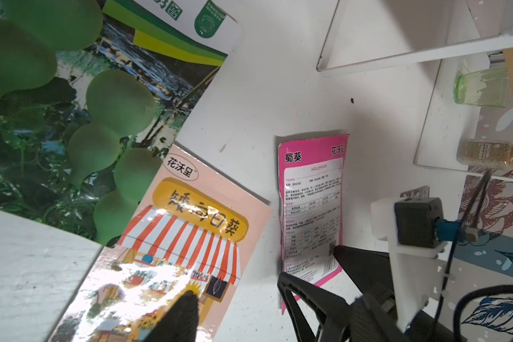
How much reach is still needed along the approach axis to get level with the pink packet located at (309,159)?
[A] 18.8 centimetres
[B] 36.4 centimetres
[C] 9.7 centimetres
[A] 18.8 centimetres
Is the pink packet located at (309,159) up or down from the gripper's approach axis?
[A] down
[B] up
[A] down
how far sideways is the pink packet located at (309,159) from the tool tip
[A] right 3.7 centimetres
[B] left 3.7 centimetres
[A] right 3.7 centimetres
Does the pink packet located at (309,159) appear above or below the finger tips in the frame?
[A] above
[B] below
[A] above
